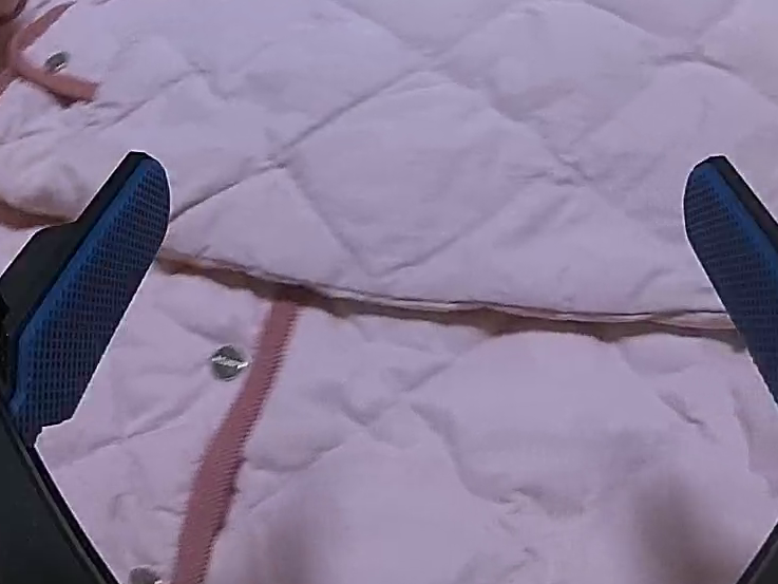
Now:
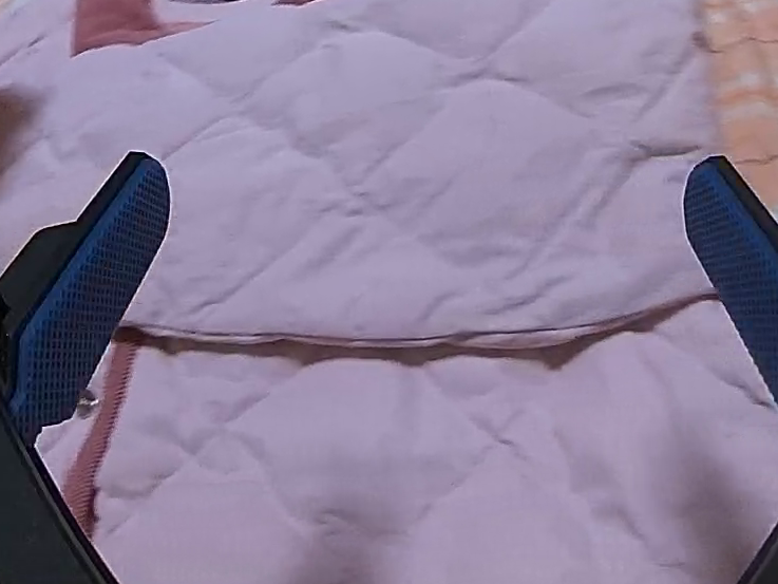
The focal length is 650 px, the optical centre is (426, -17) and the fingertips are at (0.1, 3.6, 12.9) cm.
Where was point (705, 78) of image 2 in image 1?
out of view
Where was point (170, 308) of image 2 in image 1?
[355, 268]
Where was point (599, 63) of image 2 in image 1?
out of view
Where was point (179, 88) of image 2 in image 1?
[362, 35]
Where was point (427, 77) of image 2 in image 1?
[635, 53]
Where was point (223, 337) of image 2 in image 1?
[416, 303]
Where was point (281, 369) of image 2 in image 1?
[471, 338]
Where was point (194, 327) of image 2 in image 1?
[384, 291]
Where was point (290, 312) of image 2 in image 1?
[501, 279]
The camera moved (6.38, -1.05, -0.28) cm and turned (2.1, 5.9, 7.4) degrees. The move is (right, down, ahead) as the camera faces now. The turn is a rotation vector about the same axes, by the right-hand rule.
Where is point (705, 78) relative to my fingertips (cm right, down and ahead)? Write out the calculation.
In image 1: out of view, so can't triangulate
Depth ~ 24.9 cm
Right of the camera ~ 11.5 cm
Down from the camera ~ 3.9 cm
Offset = (right, down, depth) - fingertips = (11.5, 3.9, 24.9) - (0.1, 3.6, 12.9) = (11.4, 0.3, 12.0) cm
Between the fingers? no
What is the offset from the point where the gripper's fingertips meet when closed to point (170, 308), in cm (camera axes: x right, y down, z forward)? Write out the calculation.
In image 1: (355, 268)
Lens distortion: too large to triangulate
Depth ~ 21.3 cm
Right of the camera ~ -9.8 cm
Down from the camera ~ 12.5 cm
Offset = (right, down, depth) - fingertips = (-9.8, 12.5, 21.3) - (0.1, 3.6, 12.9) = (-9.9, 8.9, 8.4) cm
Between the fingers? no
